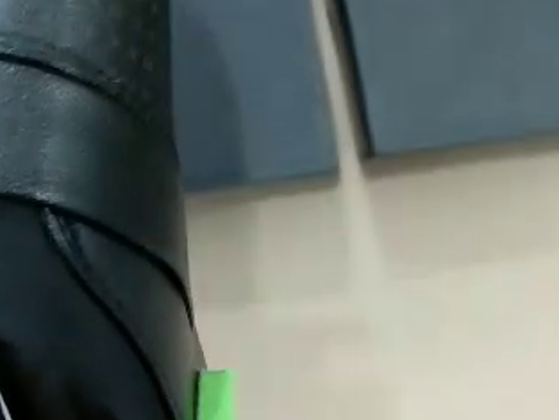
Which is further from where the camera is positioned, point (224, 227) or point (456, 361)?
point (224, 227)

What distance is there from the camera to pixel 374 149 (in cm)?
37.3

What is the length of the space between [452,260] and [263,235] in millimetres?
125

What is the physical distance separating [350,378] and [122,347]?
0.323 meters

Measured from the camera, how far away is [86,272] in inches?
3.56

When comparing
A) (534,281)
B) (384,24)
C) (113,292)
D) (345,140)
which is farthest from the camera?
(345,140)

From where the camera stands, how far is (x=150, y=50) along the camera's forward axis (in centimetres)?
11.6

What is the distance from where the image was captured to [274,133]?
1.208 feet

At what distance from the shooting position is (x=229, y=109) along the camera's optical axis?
0.370 metres

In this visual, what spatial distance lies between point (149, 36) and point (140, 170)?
28 millimetres

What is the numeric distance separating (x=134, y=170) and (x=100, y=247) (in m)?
0.015

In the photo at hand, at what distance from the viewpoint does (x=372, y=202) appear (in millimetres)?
427

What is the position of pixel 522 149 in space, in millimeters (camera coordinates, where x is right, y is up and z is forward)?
(169, 42, 429)

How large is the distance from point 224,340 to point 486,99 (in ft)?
0.724

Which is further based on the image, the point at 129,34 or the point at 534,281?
the point at 534,281

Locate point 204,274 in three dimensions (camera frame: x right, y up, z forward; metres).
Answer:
(-0.049, -0.042, 0.422)

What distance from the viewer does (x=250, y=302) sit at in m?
0.415

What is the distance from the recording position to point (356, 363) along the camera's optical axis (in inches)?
15.74

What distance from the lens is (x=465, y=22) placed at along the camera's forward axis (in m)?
0.372

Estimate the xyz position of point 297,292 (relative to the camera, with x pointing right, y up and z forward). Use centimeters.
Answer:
(1.2, -5.3, 41.5)

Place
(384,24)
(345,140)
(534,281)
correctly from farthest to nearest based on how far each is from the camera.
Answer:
1. (345,140)
2. (534,281)
3. (384,24)

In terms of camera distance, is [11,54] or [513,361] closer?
[11,54]

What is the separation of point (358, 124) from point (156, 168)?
1.129 ft
